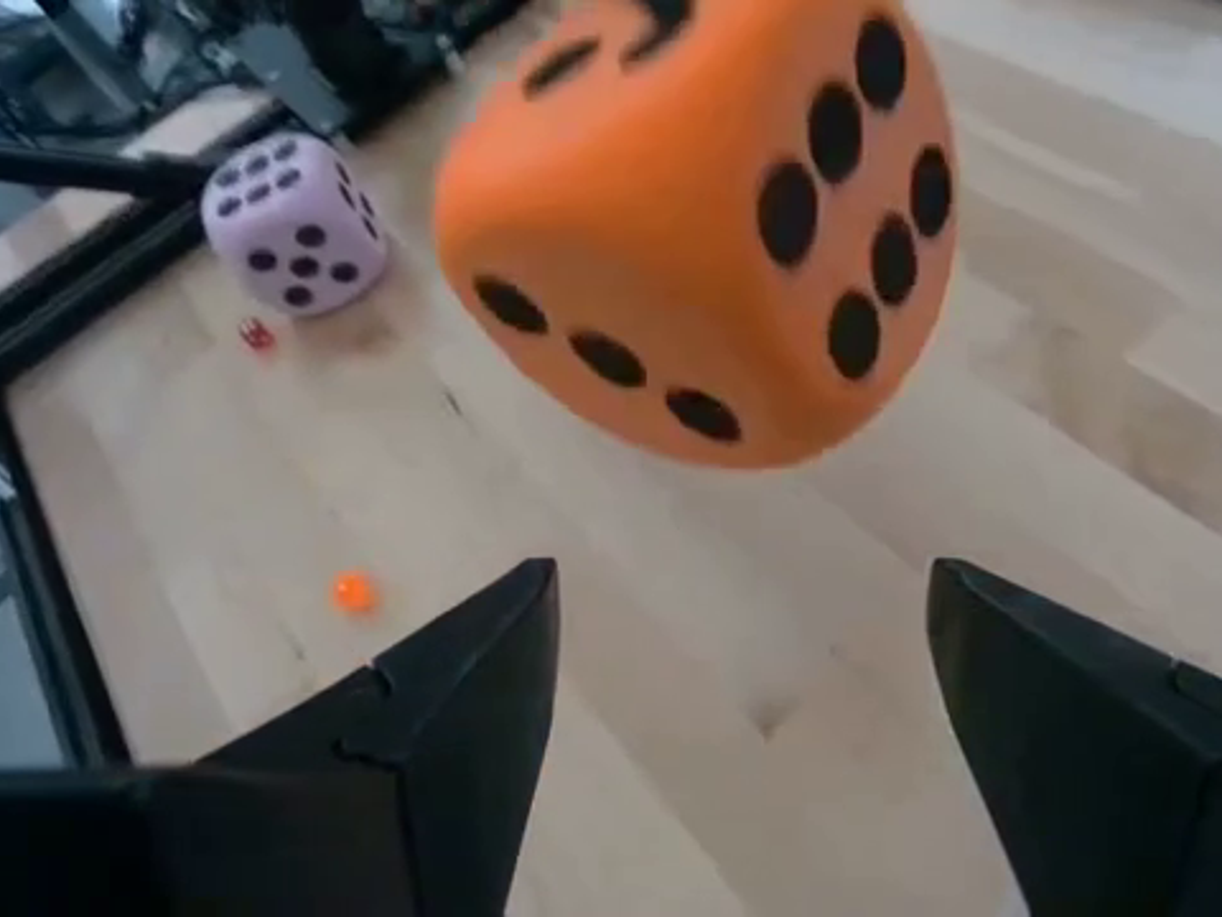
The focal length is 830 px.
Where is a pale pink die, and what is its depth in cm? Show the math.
Pixel: (291, 225)
Endpoints: (239, 151), (346, 303)
Size in pixels = √((346 − 239)² + (303 − 151)²) = 186 px
Physical size ≈ 10.8 cm
Distance = focal length × physical size / size in pixels = 830 × 10.8 / 186 = 48.2 cm
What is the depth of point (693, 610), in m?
0.369
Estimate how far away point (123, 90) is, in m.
2.086
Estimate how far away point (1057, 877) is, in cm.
7.9
